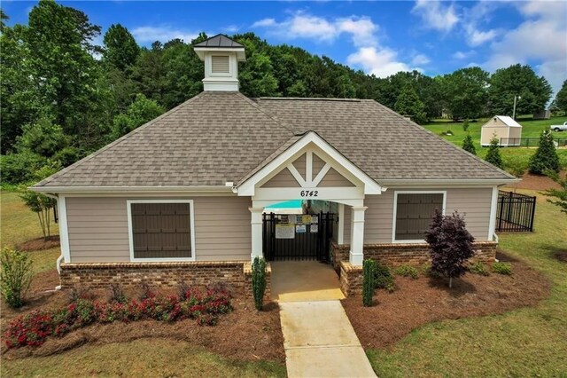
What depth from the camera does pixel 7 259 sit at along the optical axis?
8.89 metres

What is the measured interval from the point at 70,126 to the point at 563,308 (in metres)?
38.9

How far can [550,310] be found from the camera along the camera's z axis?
29.1 ft

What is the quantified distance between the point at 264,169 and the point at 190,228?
3086 mm

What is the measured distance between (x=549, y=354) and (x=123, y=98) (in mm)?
52837

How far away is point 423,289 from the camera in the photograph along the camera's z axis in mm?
9867

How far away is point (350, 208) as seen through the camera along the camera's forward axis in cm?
1101

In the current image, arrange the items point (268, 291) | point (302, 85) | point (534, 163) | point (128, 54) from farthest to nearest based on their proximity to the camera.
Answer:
point (128, 54)
point (302, 85)
point (534, 163)
point (268, 291)

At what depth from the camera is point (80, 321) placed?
7836 millimetres

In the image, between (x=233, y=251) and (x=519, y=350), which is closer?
(x=519, y=350)

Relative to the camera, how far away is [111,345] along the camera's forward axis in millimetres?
7281

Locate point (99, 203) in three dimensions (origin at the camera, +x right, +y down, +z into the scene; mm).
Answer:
(-5344, 425, 9852)

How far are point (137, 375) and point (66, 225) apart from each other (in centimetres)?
553

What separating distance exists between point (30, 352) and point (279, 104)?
11.4 metres

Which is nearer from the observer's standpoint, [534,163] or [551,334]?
[551,334]

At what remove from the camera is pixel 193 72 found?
41.8m

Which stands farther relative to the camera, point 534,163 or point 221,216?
point 534,163

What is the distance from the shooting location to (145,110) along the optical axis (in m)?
33.8

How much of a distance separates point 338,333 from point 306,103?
32.2ft

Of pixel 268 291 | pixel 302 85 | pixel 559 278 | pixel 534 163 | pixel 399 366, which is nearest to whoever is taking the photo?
pixel 399 366

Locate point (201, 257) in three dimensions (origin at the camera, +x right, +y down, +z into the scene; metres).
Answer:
(-2.47, 2.07, 10.23)

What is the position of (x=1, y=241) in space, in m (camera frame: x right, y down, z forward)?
(-12.55, 2.34, 15.07)

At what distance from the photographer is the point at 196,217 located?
10.1m
